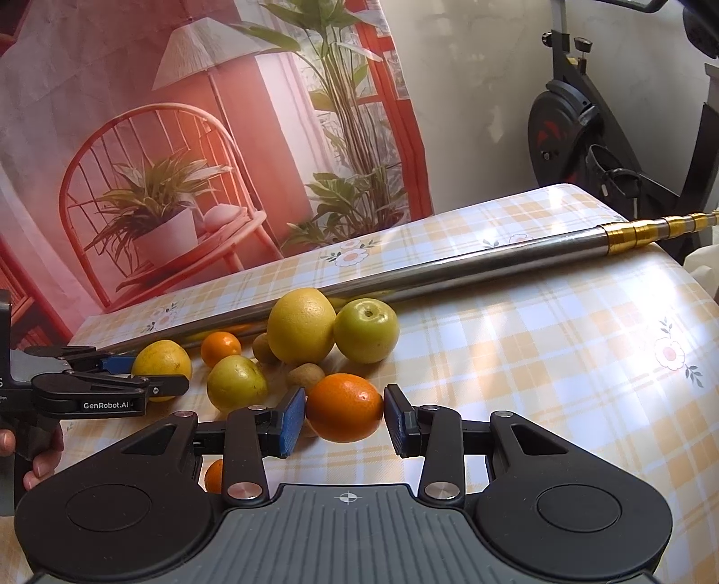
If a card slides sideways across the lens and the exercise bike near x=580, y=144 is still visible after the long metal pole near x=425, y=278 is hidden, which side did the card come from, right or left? left
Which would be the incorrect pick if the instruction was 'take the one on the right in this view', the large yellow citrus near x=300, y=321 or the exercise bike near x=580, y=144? the large yellow citrus
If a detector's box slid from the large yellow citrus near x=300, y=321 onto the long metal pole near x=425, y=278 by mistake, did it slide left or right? right
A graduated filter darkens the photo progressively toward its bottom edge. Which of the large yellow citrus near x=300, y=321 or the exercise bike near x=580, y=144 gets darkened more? the large yellow citrus
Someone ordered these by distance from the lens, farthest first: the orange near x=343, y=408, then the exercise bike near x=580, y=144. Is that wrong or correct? wrong
